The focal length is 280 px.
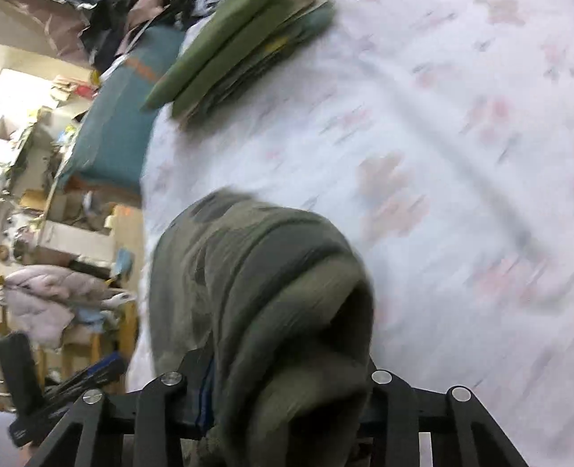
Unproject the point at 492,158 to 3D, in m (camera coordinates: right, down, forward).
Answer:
(0.137, -0.053, 0.141)

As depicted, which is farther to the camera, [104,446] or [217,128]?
[217,128]

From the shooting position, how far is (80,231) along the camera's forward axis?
197.8 cm

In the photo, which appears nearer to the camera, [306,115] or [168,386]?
[168,386]

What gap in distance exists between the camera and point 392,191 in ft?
0.636

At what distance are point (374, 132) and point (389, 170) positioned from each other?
0.042 metres

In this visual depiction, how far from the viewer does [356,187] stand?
21.8cm

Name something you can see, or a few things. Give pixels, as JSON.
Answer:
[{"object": "pants", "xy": [265, 272]}]

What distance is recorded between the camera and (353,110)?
0.785 feet

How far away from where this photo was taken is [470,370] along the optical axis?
119 millimetres

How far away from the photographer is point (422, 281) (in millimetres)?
161

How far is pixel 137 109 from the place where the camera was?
59.1 cm

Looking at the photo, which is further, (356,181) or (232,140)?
(232,140)

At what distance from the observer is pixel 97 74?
81.9 centimetres

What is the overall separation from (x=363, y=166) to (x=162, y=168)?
16.53 inches

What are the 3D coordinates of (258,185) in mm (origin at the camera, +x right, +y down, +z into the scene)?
(-31, -54, 302)

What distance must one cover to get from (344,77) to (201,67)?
0.610 ft

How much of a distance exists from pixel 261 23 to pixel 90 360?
190.5cm
